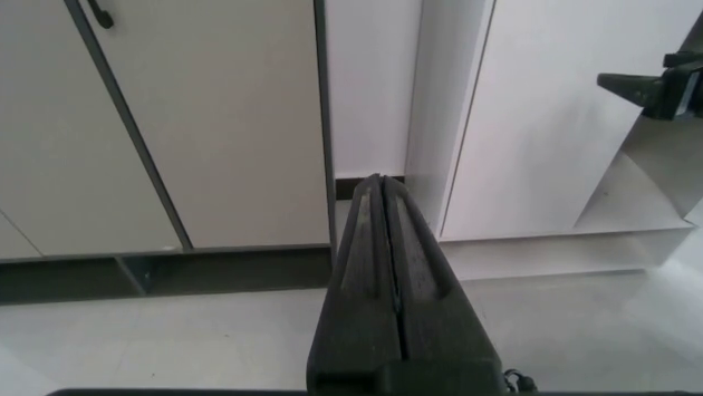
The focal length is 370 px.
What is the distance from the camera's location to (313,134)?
1.498ft

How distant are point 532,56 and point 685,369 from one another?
566mm

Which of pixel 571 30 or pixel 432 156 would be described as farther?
pixel 432 156

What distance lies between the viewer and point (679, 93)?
0.335 metres

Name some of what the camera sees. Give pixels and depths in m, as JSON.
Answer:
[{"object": "floor", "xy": [163, 344], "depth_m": 0.600}]

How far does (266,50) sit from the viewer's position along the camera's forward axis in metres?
0.387

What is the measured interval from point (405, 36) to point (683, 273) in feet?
2.336

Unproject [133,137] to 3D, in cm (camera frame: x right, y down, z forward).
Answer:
(-26.5, -7.3, 44.3)

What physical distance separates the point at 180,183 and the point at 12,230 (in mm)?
280

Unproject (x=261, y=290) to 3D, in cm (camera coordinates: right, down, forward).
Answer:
(-16.4, 17.0, 66.5)

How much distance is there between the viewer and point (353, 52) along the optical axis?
0.657m

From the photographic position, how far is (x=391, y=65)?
0.675 meters

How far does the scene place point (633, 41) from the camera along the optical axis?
414 mm

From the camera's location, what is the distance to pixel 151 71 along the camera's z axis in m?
0.393

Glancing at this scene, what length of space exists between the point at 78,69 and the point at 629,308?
0.908 meters

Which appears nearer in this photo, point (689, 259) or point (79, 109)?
point (79, 109)

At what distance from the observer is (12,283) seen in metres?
0.649
